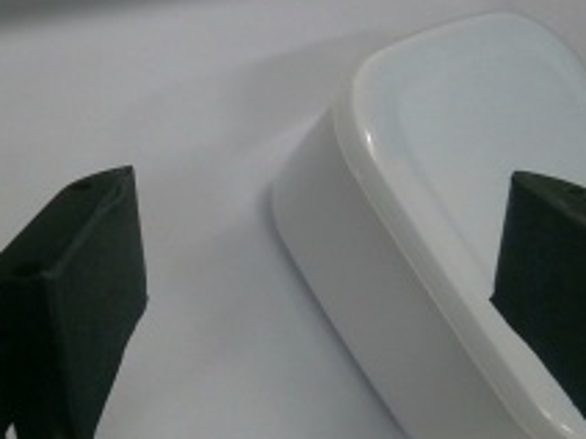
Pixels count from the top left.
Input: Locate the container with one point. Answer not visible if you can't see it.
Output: (468,131)
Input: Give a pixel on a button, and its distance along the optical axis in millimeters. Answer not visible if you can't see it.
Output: not visible
